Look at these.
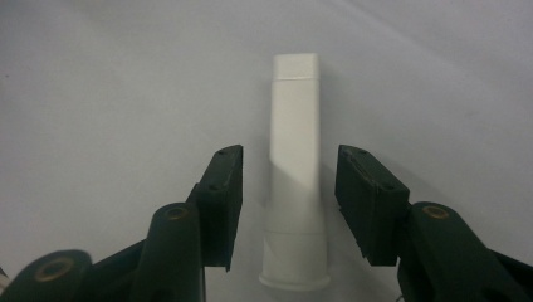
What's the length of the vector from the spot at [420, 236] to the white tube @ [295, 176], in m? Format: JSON {"result_m": 0.042}
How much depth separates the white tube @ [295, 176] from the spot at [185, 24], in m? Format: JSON {"result_m": 0.055}
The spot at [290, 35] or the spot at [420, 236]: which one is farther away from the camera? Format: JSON {"result": "spot at [290, 35]"}
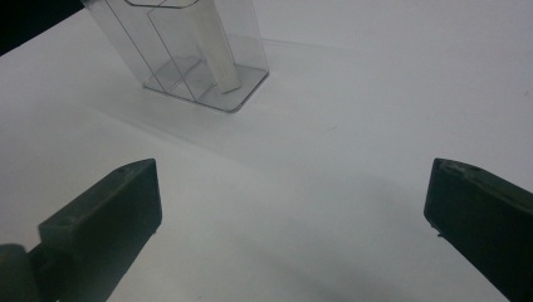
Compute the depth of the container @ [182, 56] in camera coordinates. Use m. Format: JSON {"result_m": 0.196}
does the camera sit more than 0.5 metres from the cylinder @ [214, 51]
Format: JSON {"result": false}
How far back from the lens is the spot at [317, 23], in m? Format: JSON {"result_m": 0.292}
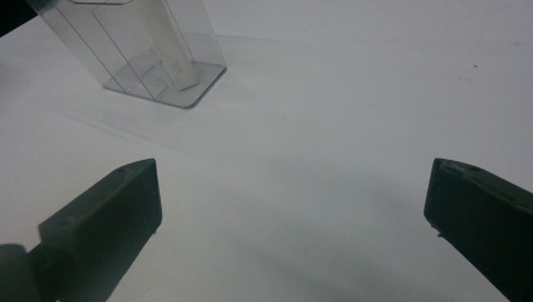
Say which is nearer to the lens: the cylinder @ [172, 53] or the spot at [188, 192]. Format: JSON {"result": "spot at [188, 192]"}
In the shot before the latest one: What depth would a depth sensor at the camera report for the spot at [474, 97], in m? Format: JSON {"result_m": 0.180}
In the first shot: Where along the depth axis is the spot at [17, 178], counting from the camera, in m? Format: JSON {"result_m": 0.153}
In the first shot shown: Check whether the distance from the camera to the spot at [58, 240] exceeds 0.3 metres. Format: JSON {"result": false}
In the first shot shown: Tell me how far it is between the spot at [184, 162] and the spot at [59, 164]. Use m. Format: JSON {"result_m": 0.074}
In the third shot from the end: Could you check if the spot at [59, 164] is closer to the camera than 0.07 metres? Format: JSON {"result": false}
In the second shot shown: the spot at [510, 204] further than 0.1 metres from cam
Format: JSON {"result": false}
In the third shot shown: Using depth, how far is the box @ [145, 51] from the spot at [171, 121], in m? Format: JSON {"result_m": 0.057}
